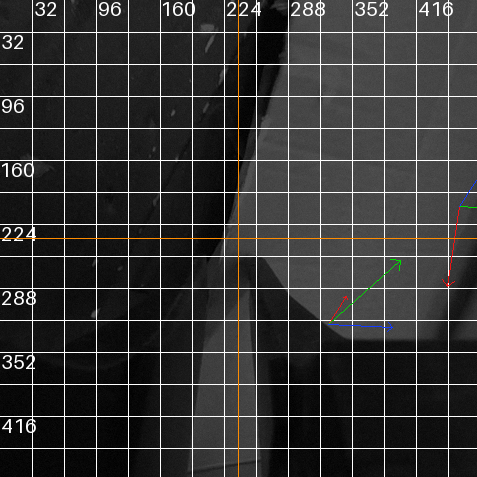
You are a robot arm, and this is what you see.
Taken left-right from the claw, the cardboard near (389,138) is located 59 millimeters right.
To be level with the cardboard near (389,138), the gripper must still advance 43 millimeters.
